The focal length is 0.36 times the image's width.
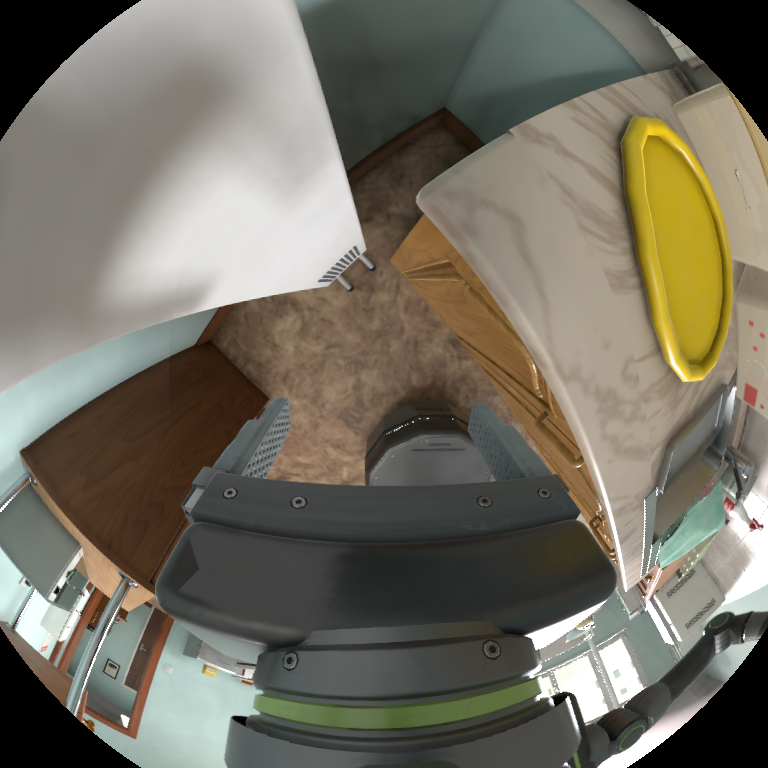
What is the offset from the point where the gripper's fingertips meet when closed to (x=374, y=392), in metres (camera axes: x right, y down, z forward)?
(-0.037, 0.016, 0.951)

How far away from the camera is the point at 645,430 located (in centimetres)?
22.0

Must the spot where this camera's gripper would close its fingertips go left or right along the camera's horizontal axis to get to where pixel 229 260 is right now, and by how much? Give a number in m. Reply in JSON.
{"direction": "left", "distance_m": 0.090}

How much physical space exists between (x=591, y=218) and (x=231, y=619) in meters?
0.279

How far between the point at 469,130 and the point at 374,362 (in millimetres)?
985

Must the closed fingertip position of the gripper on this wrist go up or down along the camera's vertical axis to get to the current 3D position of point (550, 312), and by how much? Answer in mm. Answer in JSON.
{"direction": "up", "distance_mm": 71}

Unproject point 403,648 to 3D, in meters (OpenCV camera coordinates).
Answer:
(0.003, 0.038, 0.027)

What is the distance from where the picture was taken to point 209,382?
0.852 metres

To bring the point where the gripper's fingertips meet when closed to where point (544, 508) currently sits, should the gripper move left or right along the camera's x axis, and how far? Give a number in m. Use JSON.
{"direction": "right", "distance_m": 0.047}

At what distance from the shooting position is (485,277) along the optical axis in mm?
168

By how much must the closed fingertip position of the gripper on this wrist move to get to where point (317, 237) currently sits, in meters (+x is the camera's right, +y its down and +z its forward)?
(-0.064, -0.163, 0.074)

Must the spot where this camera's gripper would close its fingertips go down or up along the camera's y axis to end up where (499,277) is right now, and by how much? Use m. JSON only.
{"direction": "up", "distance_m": 0.090}

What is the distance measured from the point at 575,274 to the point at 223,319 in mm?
1146

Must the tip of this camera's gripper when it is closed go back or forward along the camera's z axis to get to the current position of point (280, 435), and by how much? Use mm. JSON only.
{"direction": "back", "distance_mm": 22}

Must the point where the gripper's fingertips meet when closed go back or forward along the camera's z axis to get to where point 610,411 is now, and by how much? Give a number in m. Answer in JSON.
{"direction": "forward", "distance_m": 0.042}

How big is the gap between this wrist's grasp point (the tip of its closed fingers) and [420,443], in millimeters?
775

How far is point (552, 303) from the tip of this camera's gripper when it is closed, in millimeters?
147

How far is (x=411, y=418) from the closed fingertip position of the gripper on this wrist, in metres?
0.833

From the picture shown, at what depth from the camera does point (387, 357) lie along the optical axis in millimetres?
1061

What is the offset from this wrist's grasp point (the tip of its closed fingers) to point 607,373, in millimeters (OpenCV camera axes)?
(204, -29, 27)
